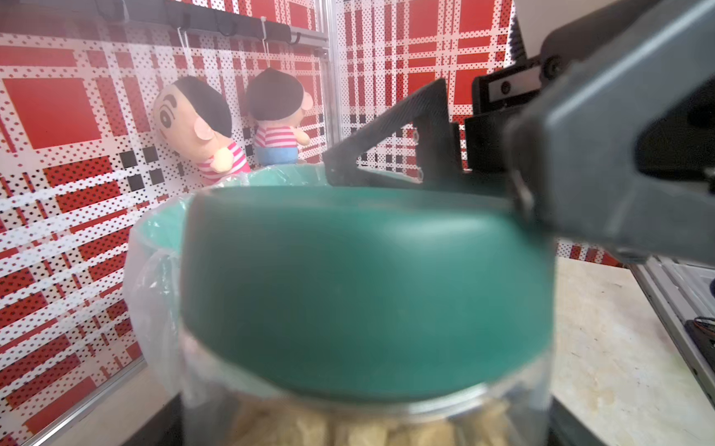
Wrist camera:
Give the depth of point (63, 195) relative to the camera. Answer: 36.1 cm
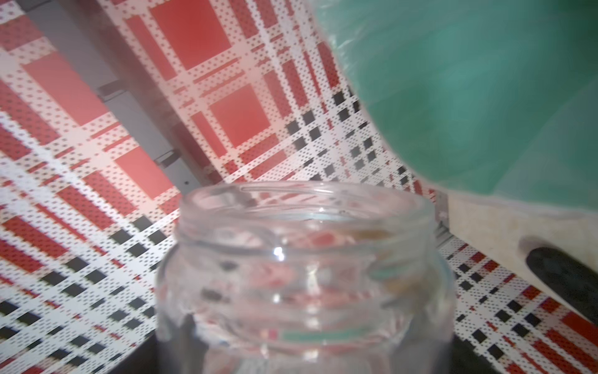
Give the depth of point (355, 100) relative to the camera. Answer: 40.5 cm
